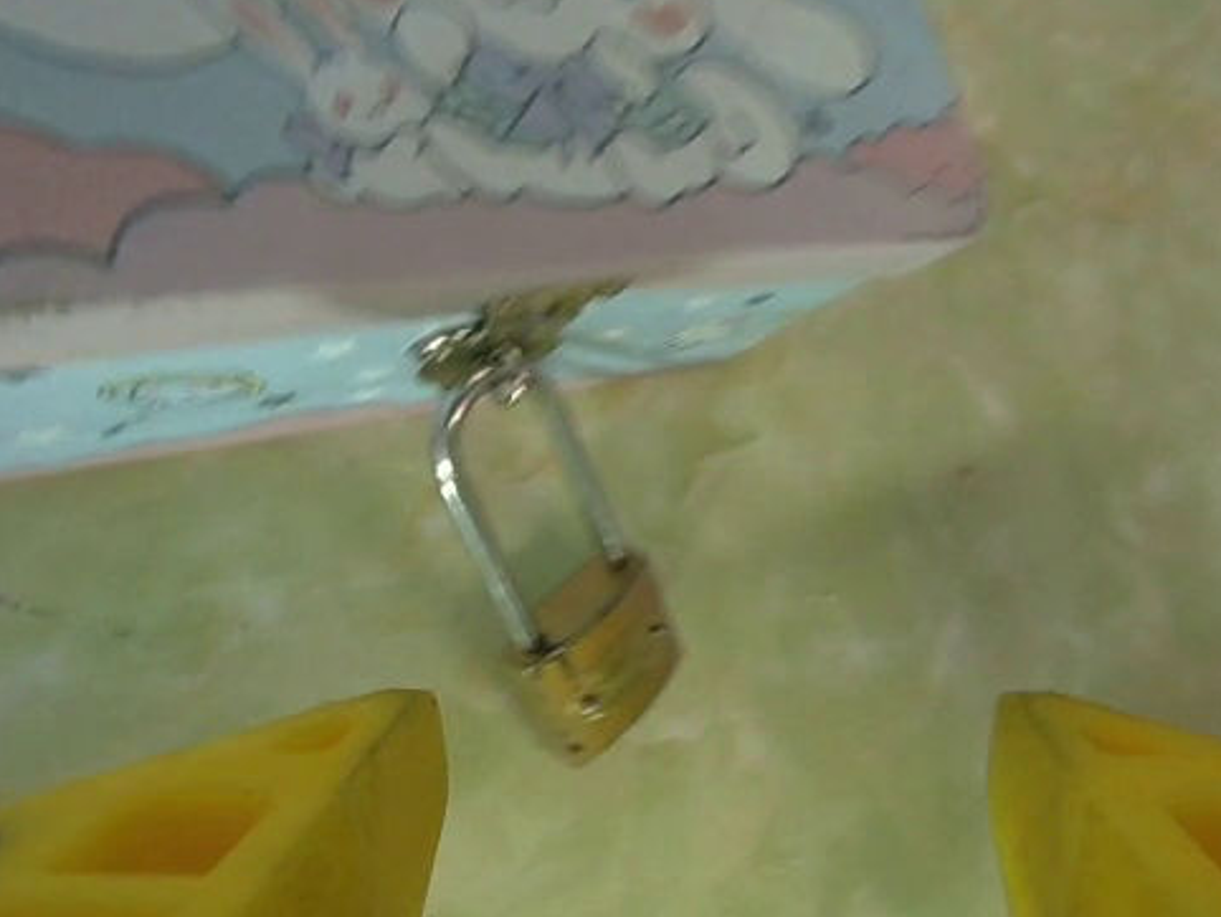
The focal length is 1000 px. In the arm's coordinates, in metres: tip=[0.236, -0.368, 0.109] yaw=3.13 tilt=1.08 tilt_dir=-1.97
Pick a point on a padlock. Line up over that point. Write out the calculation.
Padlock: pixel (588, 654)
Going straight down, the gripper lands at: (394, 740)
Offset right in the picture ≈ 0.024 m
Offset up in the picture ≈ 0.014 m
Picture right, in the arm's axes = (cos(yaw), sin(yaw)) = (cos(3.13), sin(3.13)) = (-1.000, 0.012)
Picture up, in the arm's axes = (-sin(yaw), cos(yaw)) = (-0.012, -1.000)
Move = offset right × picture right + offset up × picture up = 0.024 × (-1.000, 0.012) + 0.014 × (-0.012, -1.000) = (-0.024, -0.014) m
Goal = tip + move = (0.236, -0.368) + (-0.024, -0.014) = (0.212, -0.382) m
Length of the move = √((-0.024)² + (-0.014)²) = 0.028 m
Lined up to begin with (within 0.02 m)? 0.028 ≥ 0.02, so no
